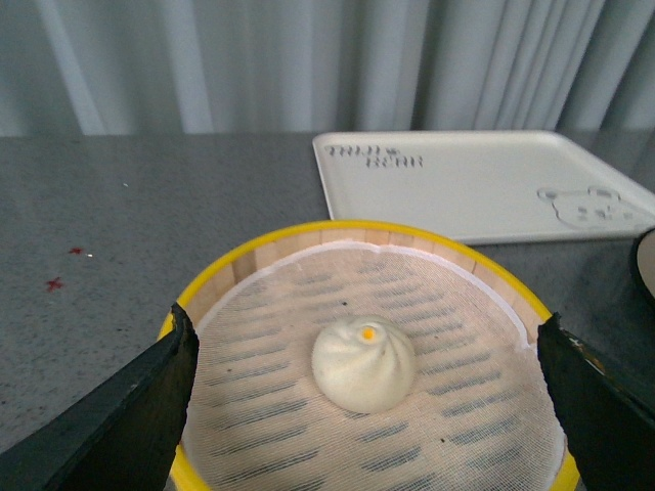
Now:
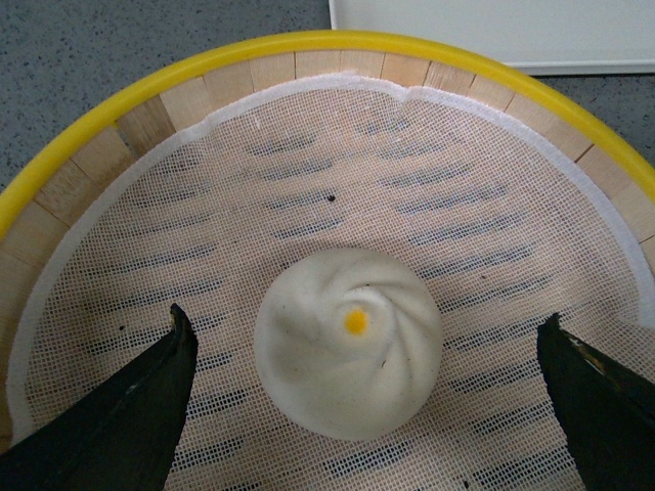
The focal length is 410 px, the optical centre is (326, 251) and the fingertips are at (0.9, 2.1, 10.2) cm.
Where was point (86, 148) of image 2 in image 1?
[218, 273]
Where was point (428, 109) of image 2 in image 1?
[392, 257]
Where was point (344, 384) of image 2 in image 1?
[365, 363]
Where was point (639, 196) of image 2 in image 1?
[502, 283]
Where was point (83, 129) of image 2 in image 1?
[219, 264]
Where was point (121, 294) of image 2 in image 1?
[228, 353]
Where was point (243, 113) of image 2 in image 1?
[292, 261]
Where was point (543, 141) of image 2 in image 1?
[454, 265]
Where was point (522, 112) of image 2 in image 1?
[440, 252]
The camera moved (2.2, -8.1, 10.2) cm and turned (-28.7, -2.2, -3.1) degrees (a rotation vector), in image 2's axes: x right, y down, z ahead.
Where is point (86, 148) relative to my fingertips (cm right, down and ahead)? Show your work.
Same point in image 1: (218, 273)
Lens distortion: small
Without the rotation = (218, 273) rotated by (28.7, 2.2, 3.1) degrees = (229, 49)
Disparity in x = 229 - 86 = 143 px
Pixels from centre = 229 - 326 = -97 px
Depth = (focal length · move right - pixels from centre · move ahead) / disparity = (410 · 2.2 - (-97) · 10.2) / 143 = (902 - (-989.4)) / 143 = 1891.4 / 143 = 13.2 cm
Right of the camera = (x - centre x) · depth / focal length = (86 - 326) · 13.2 / 410 = -7.7 cm
Down from the camera = (y - centre y) · depth / focal length = (148 - 251) · 13.2 / 410 = -3.3 cm
From the fingertips = (right, down, depth) - fingertips = (-7.7, -3.3, 13.2) - (0.9, 2.1, 10.2) = (-8.6, -5.4, 3.0) cm
Between the fingers? no
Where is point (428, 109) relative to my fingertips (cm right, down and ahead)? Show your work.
Same point in image 1: (392, 257)
Lens distortion: small
Without the rotation = (392, 257) rotated by (28.7, 2.2, 3.1) degrees = (424, 38)
Disparity in y = 38 - 109 = -71 px
Pixels from centre = 38 - 251 = -213 px
Depth = (focal length · move down - pixels from centre · move ahead) / disparity = (410 · (-8.1) - (-213) · 10.2) / (-71) = (-3321 - (-2172.6)) / (-71) = -1148.4 / (-71) = 16.2 cm
Right of the camera = (x - centre x) · depth / focal length = (428 - 326) · 16.2 / 410 = 4.0 cm
Down from the camera = (y - centre y) · depth / focal length = (109 - 251) · 16.2 / 410 = -5.6 cm
From the fingertips = (right, down, depth) - fingertips = (4.0, -5.6, 16.2) - (0.9, 2.1, 10.2) = (3.1, -7.7, 6.0) cm
Between the fingers? no
